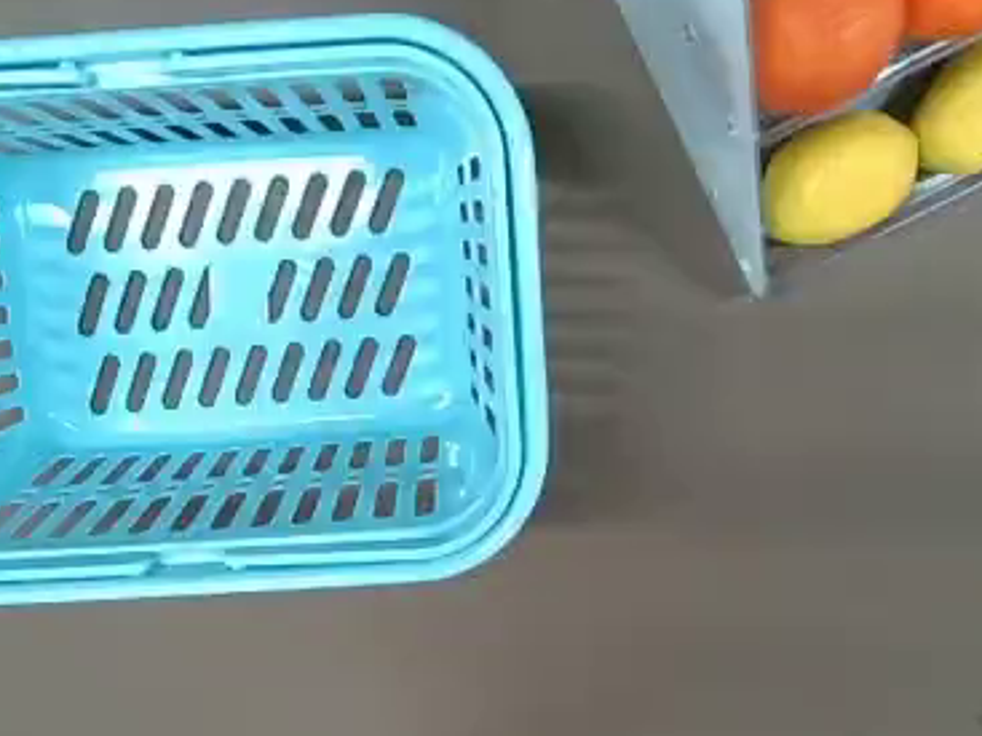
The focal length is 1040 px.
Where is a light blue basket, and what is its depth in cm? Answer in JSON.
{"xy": [153, 311], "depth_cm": 60.3}
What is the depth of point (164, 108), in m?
0.471
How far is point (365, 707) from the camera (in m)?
0.654
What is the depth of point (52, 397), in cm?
61.1
